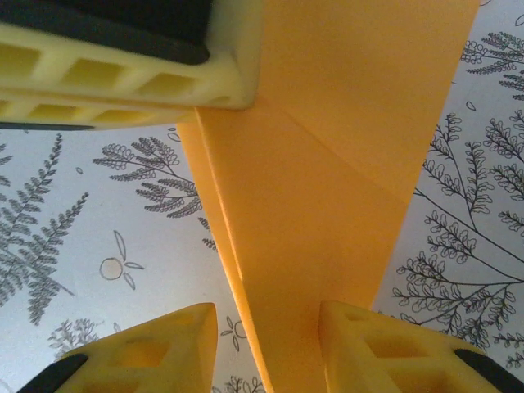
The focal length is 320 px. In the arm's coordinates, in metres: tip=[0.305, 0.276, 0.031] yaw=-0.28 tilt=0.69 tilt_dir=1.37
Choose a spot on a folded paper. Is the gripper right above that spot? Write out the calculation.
Folded paper: at (327, 205)
Where the gripper would land: (268, 318)
Error right in the image: about 0.019 m
Error up in the image: about 0.034 m
Image right, in the arm's axes = (cos(yaw), sin(yaw)) = (cos(-0.28), sin(-0.28)) = (0.961, -0.276)
Image up, in the arm's axes = (-sin(yaw), cos(yaw)) = (0.276, 0.961)
Move = error right * image right + error up * image up = 0.019 * (0.961, -0.276) + 0.034 * (0.276, 0.961) = (0.028, 0.027) m
New position = tip + move = (0.305, 0.276) + (0.028, 0.027) = (0.333, 0.303) m
Length of the move = sqrt(0.028^2 + 0.027^2) = 0.039 m
Lined up (within 0.02 m)? 0.039 >= 0.02, so no
